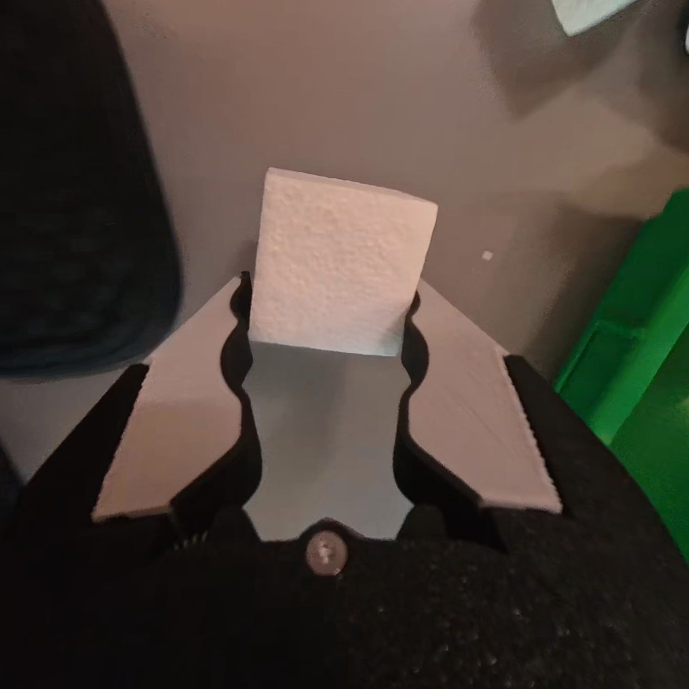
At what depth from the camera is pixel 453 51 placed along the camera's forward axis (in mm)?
156

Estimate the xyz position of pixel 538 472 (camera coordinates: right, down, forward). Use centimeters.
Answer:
(3.4, 2.2, 7.0)

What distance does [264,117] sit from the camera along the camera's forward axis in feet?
0.522

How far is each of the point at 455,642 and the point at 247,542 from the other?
1.17 inches

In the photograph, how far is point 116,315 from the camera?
168 mm

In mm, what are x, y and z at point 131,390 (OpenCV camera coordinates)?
(-47, 10, 82)

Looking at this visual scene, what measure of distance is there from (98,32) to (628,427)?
0.336 m

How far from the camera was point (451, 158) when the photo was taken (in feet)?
0.569

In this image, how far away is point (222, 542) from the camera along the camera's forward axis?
55 millimetres

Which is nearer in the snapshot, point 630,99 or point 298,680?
point 298,680

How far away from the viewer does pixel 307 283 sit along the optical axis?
106mm

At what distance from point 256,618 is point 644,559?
5.6 cm

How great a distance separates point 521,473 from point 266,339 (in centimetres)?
7.5

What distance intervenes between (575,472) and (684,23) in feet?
0.704

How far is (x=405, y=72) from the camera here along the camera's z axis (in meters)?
0.158

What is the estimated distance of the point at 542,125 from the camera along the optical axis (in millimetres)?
172

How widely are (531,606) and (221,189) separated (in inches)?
7.03

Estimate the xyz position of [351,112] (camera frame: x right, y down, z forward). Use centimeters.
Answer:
(0.3, -10.7, 16.2)

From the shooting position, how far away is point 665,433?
0.800ft
